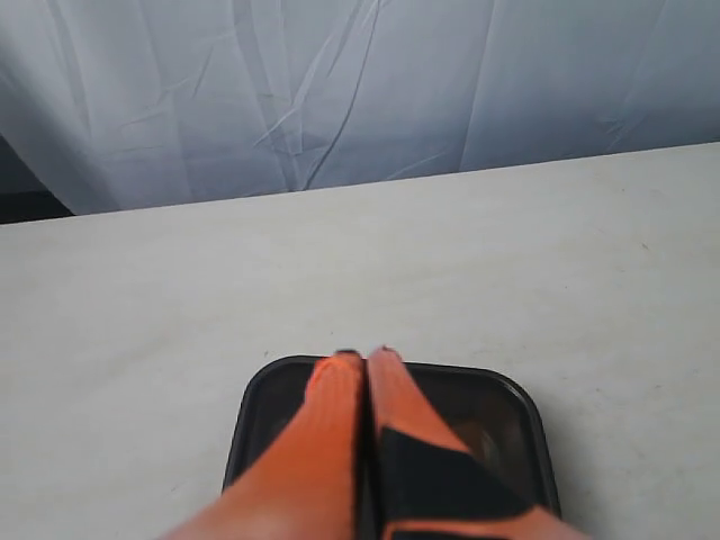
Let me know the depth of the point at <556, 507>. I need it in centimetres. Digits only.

37.7

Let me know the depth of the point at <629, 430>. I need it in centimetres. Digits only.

49.3

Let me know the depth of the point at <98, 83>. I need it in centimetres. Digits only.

63.8

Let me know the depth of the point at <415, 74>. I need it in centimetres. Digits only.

73.6

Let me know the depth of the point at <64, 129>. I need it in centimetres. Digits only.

68.2

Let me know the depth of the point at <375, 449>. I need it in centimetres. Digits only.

9.4

